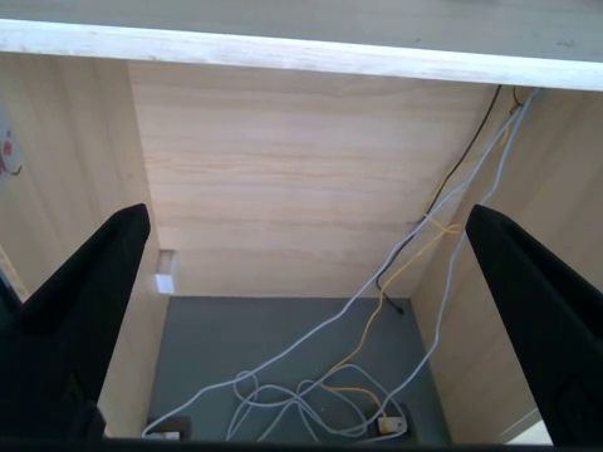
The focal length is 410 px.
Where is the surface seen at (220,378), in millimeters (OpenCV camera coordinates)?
(-220, 415, 1118)

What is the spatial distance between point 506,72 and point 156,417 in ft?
3.572

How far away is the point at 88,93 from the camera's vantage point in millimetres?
566

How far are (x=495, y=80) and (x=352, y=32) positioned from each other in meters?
0.088

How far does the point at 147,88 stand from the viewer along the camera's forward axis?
783 mm

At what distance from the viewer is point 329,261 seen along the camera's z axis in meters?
1.212

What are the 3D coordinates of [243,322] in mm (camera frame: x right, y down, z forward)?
(-174, 288, 1233)

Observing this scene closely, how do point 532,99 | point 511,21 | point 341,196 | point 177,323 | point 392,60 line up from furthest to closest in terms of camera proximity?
point 177,323
point 341,196
point 532,99
point 511,21
point 392,60

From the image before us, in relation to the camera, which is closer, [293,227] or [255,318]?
[293,227]

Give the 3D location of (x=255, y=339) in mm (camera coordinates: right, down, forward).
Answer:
(-133, 331, 1202)

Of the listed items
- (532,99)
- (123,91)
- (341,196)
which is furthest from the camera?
(341,196)

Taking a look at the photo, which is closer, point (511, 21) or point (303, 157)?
point (511, 21)

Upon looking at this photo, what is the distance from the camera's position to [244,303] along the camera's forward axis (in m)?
1.273

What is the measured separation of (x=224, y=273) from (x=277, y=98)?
56.1 cm

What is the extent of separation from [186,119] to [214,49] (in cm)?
65.1

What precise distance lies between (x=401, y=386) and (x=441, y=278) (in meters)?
0.317

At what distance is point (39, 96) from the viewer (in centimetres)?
43.1

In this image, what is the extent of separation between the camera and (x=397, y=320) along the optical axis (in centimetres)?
129.5

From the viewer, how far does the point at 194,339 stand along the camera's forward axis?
1177 mm

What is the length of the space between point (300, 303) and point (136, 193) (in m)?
0.640

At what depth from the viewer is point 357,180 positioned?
100.5cm

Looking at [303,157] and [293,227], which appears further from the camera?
[293,227]

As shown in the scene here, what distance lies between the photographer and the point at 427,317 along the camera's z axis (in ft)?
4.052
